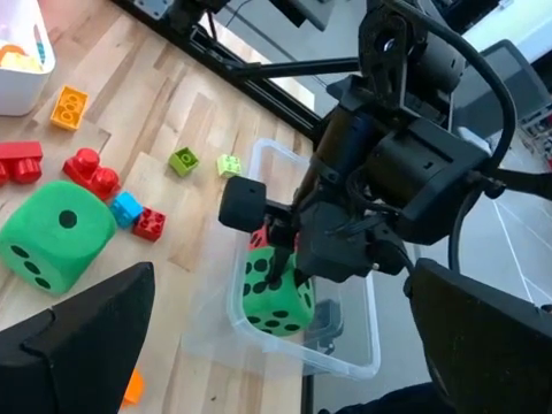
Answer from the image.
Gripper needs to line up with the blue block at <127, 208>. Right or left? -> left
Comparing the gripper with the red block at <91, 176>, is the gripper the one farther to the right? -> Yes.
